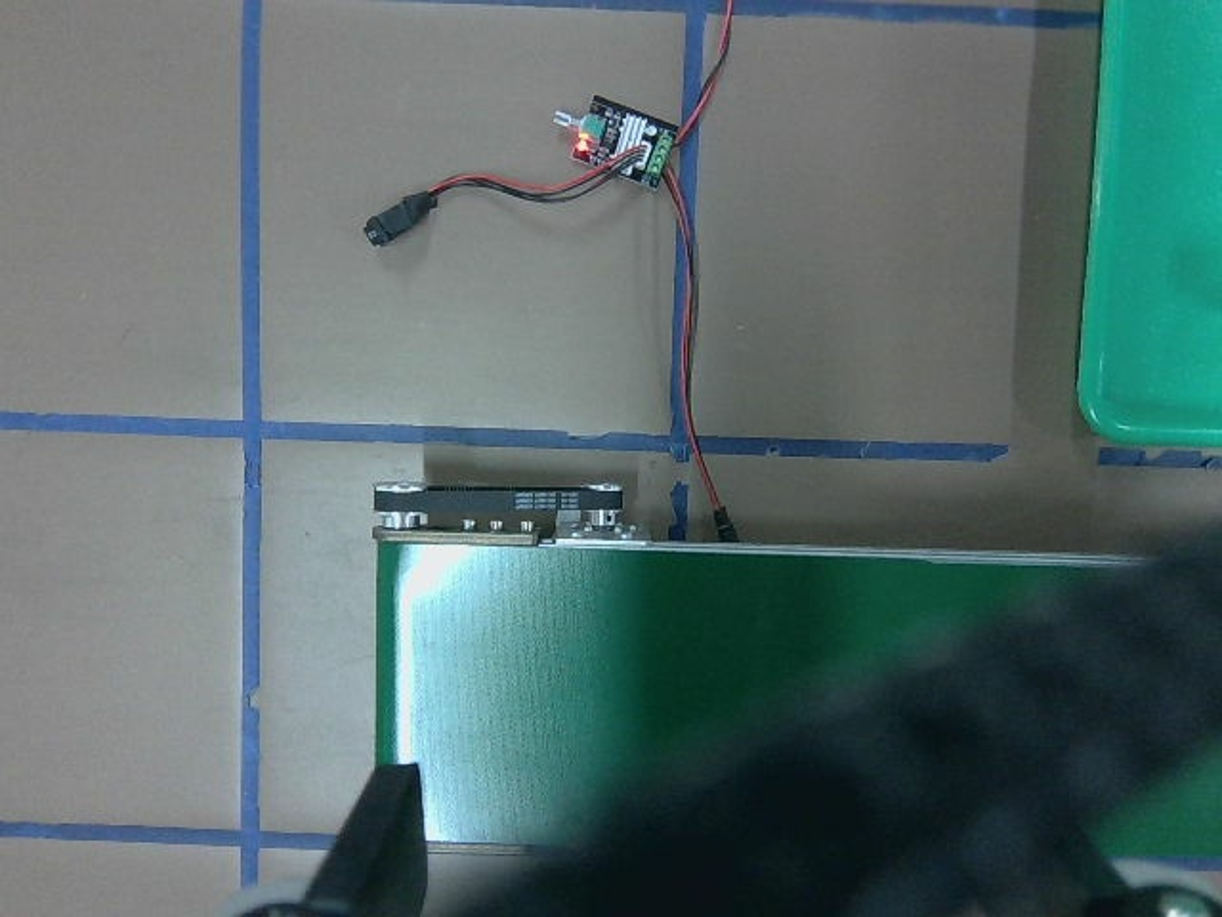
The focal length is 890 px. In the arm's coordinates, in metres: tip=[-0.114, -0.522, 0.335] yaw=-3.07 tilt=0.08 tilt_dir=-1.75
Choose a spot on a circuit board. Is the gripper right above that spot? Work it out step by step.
Circuit board: at (613, 128)
Spot straight below the gripper: (636, 559)
Gap right in the picture ≈ -0.005 m
Gap up in the picture ≈ 0.225 m
Picture right, in the arm's axes = (cos(yaw), sin(yaw)) = (cos(-3.07), sin(-3.07)) = (-0.997, -0.072)
Picture up, in the arm's axes = (-sin(yaw), cos(yaw)) = (0.072, -0.997)
Move = gap right × picture right + gap up × picture up = -0.005 × (-0.997, -0.072) + 0.225 × (0.072, -0.997) = (0.021, -0.224) m
New position = tip + move = (-0.114, -0.522) + (0.021, -0.224) = (-0.093, -0.746) m
Length of the move = √(0.021² + (-0.224)²) = 0.225 m
Lined up (within 0.02 m)? 0.225 ≥ 0.02, so no
